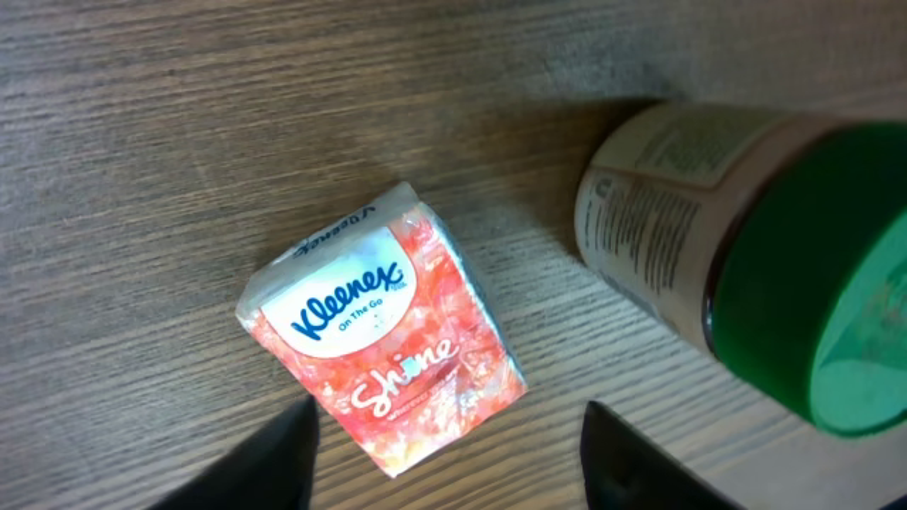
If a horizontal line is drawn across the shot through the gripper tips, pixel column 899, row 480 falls below it.
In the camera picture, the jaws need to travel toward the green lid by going up.
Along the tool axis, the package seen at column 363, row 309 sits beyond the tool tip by 3 centimeters.
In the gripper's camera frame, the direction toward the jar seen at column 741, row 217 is up.
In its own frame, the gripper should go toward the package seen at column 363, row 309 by 2 centimeters left and 1 centimeter up.
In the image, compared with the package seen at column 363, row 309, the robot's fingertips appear lower.
